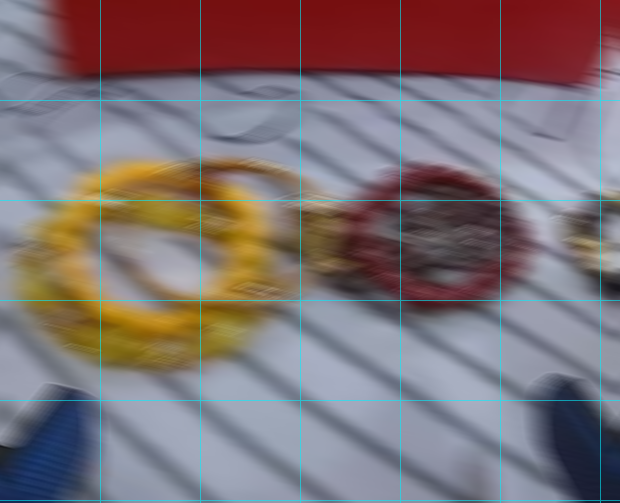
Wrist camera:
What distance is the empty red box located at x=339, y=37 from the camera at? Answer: around 20.1 cm
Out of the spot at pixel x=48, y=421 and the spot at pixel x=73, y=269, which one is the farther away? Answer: the spot at pixel x=73, y=269
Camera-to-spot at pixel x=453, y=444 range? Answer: around 13.7 cm
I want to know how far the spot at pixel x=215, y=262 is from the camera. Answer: around 16.4 cm
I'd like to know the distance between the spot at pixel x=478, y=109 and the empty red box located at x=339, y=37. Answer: around 6.4 cm
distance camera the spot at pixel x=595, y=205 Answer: around 18.3 cm
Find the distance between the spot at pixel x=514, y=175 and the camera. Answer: around 19.5 cm
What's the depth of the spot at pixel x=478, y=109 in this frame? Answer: around 21.3 cm
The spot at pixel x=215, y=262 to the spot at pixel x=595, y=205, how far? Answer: around 13.6 cm
